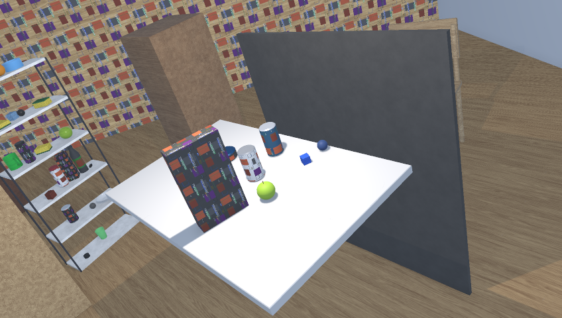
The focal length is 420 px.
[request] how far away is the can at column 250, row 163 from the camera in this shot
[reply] 4.8 ft
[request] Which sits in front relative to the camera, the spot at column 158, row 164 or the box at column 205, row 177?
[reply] the box at column 205, row 177
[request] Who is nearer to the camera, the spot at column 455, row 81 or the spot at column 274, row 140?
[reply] the spot at column 274, row 140
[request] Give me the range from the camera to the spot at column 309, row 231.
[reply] 4.0 ft
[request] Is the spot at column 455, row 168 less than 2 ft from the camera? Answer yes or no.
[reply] no
